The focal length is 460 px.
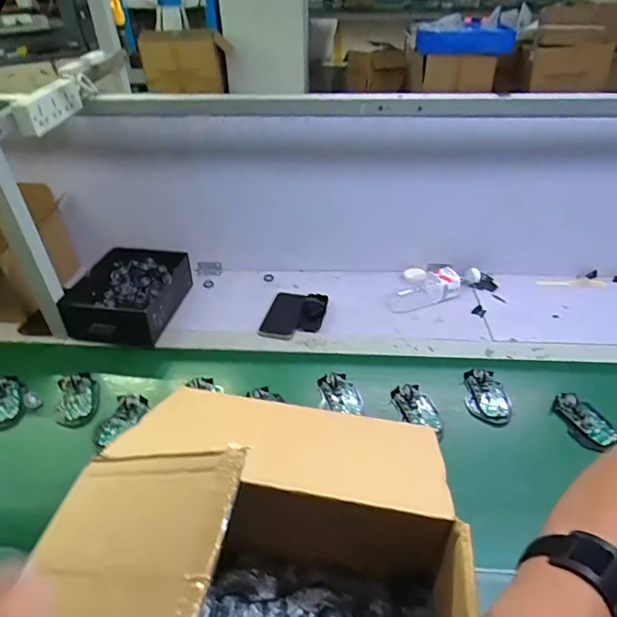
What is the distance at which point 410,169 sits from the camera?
1015 mm

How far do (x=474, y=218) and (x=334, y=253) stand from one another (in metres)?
0.39

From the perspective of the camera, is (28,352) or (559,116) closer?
(559,116)

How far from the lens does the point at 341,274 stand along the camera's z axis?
3.641 ft

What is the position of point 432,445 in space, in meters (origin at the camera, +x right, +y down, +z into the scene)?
(0.140, 0.155, 0.521)

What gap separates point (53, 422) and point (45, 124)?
0.51 m

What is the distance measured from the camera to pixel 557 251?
1.03 metres

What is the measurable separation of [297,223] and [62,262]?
0.60 meters

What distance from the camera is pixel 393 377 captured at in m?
0.84

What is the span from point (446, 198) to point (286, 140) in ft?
1.25

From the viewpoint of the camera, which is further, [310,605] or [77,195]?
[77,195]

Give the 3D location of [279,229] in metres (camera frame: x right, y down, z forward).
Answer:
(-0.082, -0.222, 1.306)

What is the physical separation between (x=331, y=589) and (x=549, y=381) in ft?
1.83

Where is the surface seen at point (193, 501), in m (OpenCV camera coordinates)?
(-0.089, 0.150, 0.355)

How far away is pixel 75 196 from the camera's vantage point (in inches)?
41.94

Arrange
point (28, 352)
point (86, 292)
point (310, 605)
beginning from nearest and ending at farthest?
point (310, 605) → point (28, 352) → point (86, 292)

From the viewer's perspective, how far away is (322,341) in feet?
3.08

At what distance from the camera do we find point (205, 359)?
912mm

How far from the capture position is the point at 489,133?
2.938ft

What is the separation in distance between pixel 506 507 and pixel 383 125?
70.8 centimetres

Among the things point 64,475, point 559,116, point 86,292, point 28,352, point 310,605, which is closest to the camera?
point 310,605

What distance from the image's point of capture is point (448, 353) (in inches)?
35.32

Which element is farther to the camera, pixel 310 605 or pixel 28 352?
pixel 28 352
